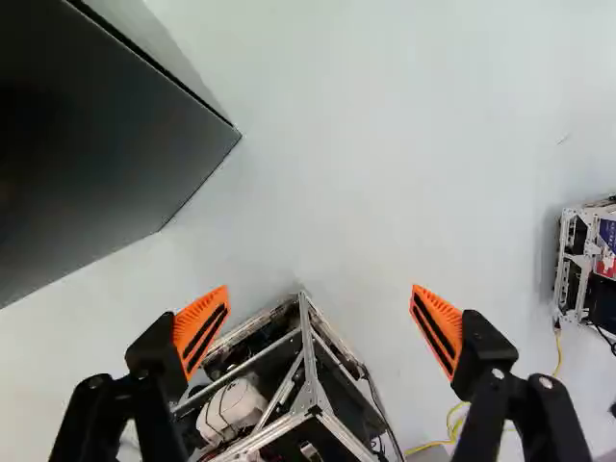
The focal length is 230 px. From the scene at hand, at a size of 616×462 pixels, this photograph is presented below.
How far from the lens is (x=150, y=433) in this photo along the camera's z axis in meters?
0.082

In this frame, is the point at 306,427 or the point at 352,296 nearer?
the point at 306,427

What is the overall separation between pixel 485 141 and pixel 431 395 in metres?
1.267

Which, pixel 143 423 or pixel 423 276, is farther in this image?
pixel 423 276

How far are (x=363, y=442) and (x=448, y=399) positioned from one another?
943 millimetres

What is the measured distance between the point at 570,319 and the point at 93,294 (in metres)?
2.051

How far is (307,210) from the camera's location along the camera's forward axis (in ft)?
2.903

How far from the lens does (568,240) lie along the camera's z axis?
0.969 meters

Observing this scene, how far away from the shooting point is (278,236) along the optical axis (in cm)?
90.0

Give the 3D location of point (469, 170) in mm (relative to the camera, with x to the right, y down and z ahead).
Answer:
(608, -289, 915)

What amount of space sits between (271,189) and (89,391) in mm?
798

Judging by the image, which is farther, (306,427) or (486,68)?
(486,68)

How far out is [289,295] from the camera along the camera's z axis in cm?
95.4

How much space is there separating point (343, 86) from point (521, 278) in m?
1.182

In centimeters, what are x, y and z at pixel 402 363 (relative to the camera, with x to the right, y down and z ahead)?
(42.5, 60.3, 114.4)

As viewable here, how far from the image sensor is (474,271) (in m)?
1.049

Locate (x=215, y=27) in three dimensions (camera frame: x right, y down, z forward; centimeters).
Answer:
(-31.5, -66.2, 68.6)

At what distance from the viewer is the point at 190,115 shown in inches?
16.86

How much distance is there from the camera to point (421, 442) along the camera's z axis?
131.0cm

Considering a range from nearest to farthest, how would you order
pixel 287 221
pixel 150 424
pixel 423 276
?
pixel 150 424 → pixel 287 221 → pixel 423 276

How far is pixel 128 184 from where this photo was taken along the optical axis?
1.446ft

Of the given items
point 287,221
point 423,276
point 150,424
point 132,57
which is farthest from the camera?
point 423,276

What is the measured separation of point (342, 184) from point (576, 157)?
103.9 centimetres
